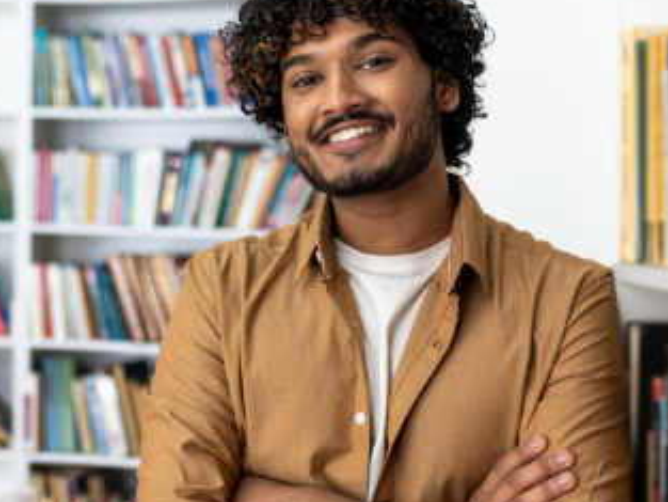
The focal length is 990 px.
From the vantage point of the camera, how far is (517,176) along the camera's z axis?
1758mm

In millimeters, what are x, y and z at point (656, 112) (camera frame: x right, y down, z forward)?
(336, -148, 1109)

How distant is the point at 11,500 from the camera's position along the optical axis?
10.2 feet

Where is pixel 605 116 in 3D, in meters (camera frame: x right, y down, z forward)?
(0.46, -0.23, 1.78)

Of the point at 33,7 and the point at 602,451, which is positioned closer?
the point at 602,451

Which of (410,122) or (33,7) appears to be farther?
(33,7)

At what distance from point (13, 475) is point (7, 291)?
0.59 metres

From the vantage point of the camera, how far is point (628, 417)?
125 centimetres

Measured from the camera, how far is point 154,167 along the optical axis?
2.88 m

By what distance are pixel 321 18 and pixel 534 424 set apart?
0.59 meters

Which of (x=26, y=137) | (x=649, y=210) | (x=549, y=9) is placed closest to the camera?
(x=649, y=210)

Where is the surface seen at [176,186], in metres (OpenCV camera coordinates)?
(-0.47, -0.19, 2.89)

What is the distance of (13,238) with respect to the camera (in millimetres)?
3088

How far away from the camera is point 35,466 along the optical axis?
9.66 ft

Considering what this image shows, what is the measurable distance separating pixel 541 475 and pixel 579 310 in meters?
0.21

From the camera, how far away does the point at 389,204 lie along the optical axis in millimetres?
1373

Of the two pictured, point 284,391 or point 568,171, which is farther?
point 568,171

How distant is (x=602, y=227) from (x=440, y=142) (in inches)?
17.8

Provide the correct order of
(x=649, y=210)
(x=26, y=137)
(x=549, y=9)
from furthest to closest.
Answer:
(x=26, y=137) > (x=549, y=9) > (x=649, y=210)

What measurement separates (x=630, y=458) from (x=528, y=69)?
773 millimetres

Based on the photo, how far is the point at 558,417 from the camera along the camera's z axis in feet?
4.03

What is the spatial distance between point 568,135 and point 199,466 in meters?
0.89

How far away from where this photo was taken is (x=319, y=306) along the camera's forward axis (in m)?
1.33
